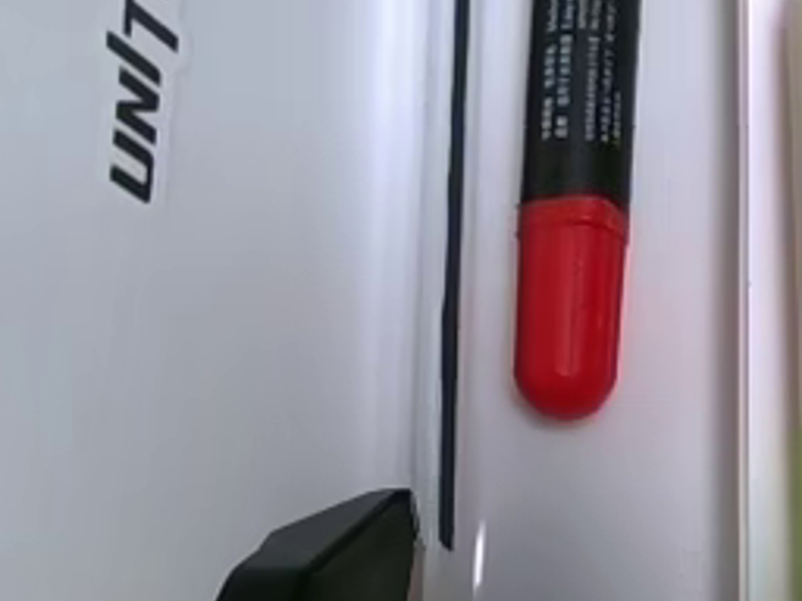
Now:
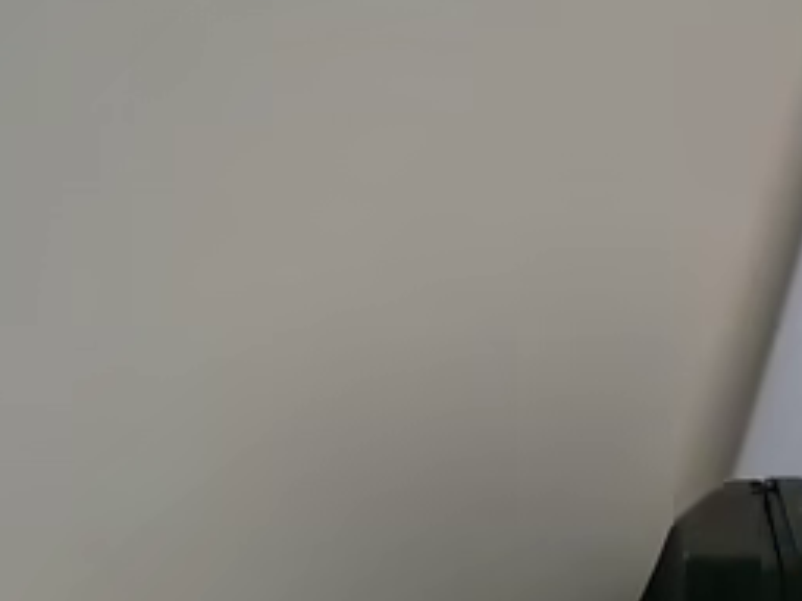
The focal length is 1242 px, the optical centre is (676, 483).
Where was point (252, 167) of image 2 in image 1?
out of view
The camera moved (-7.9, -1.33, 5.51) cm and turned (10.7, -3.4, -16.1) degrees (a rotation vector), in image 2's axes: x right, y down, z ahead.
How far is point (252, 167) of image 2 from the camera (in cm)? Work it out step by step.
Same point in image 1: out of view, so can't triangulate
Depth by eye ≈ 17.6 cm
